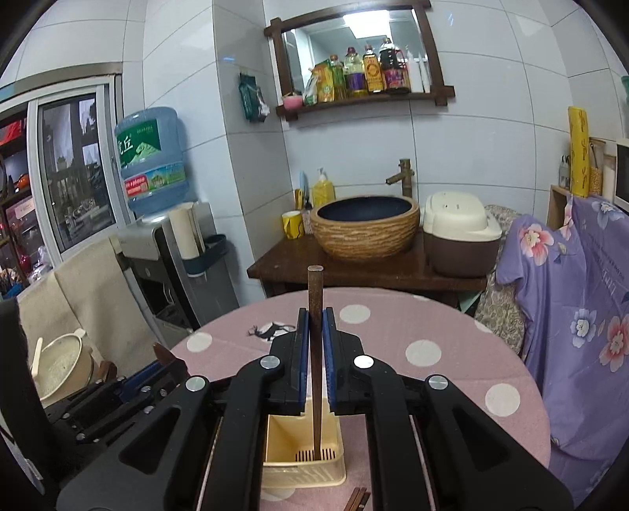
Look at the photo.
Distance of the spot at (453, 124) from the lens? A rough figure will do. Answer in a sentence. As far as I can tell, the spot at (453, 124) is 770 mm from the camera.
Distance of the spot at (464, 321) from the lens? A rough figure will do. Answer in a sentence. As far as I can tell, the spot at (464, 321) is 439 mm from the camera.
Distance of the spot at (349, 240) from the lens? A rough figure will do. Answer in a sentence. As far as I can tell, the spot at (349, 240) is 696 mm from the camera.
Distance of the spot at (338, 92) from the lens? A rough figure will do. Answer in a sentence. As far as I can tell, the spot at (338, 92) is 812 mm from the camera.
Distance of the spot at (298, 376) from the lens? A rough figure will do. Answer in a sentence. As far as I can tell, the spot at (298, 376) is 76 mm from the camera.
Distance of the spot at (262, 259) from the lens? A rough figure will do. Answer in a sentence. As far as I can tell, the spot at (262, 259) is 910 mm from the camera.
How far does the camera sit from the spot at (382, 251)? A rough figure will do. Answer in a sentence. The spot at (382, 251) appears at a camera distance of 700 mm.
